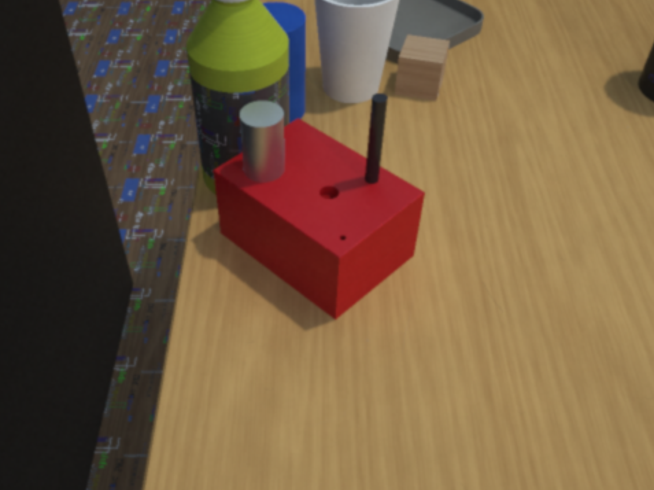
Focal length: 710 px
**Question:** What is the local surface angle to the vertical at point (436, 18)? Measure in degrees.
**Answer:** 90°

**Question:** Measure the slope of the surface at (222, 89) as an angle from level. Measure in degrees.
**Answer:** 90°

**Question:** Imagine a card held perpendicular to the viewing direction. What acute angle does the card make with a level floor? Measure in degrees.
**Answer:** 44°

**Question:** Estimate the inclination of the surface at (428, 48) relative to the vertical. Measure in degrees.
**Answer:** 90°

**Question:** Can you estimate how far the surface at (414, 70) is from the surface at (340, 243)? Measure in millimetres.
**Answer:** 248 mm

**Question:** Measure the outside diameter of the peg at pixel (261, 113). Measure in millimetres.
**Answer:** 27 mm

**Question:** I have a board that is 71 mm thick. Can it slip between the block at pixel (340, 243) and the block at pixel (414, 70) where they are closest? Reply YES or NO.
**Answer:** YES

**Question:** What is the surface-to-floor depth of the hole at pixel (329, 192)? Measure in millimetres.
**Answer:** 7 mm

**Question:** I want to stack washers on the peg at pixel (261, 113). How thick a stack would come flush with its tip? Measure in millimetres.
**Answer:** 44 mm

